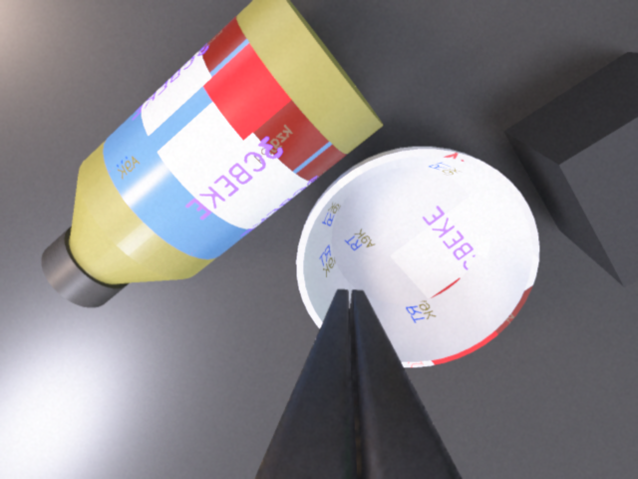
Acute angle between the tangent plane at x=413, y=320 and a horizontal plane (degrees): 58 deg
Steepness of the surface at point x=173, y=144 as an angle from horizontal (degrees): 26 deg
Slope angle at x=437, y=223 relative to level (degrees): 0 deg
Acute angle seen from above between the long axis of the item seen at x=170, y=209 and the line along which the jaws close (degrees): 42 deg
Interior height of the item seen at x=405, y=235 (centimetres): 2.7 cm
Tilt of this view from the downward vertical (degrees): 23 deg
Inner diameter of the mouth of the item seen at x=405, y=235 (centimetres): 8.3 cm
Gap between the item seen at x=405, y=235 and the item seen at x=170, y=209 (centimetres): 0.5 cm
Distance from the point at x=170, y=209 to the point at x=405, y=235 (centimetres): 9.8 cm
